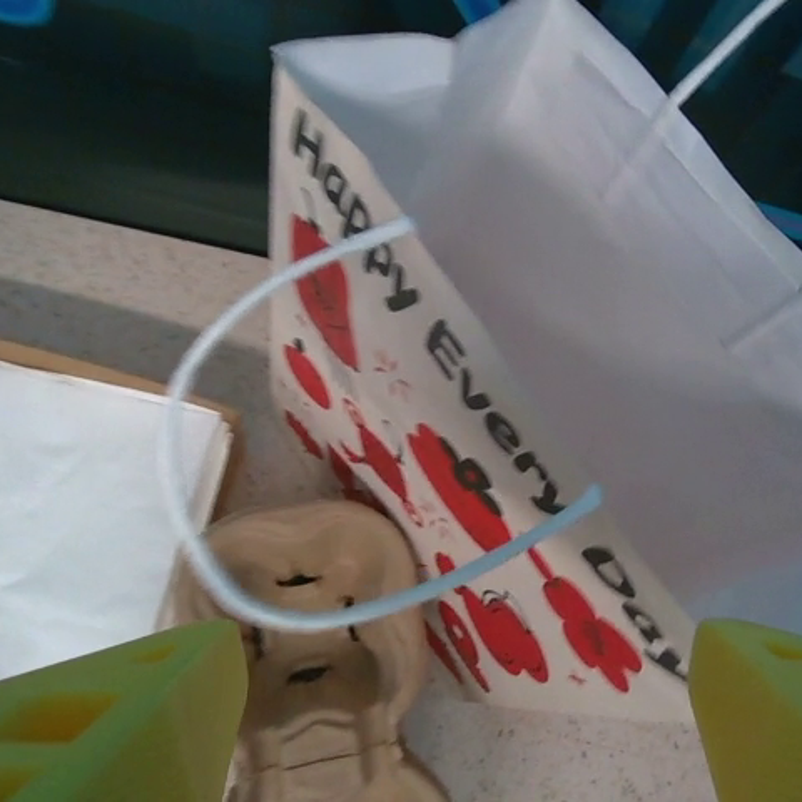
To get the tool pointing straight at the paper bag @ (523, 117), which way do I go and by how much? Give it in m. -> 0.020m to the right, then 0.063m up.
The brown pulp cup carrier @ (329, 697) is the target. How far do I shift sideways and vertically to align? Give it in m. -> 0.058m to the left, then 0.171m down.
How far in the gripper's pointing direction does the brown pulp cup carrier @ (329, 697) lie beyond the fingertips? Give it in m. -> About 0.134m.
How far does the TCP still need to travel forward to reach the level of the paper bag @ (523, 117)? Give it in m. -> About 0.170m.
